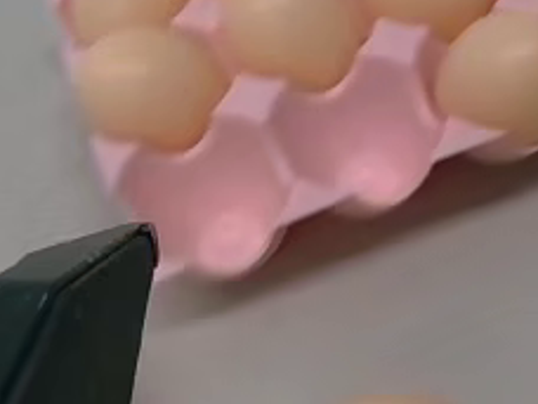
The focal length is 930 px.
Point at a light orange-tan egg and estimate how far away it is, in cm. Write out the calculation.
Position in the image: (149, 88)
Edges: (75, 69), (218, 100)
Size in pixels = sqrt((218 - 75)^2 + (100 - 69)^2) = 146 px
Real size ≈ 4.1 cm
Depth = focal length * real size / size in pixels = 930 * 4.1 / 146 = 26.1 cm
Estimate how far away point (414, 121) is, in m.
0.27
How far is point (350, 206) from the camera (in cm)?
24.8
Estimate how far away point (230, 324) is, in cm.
25.3
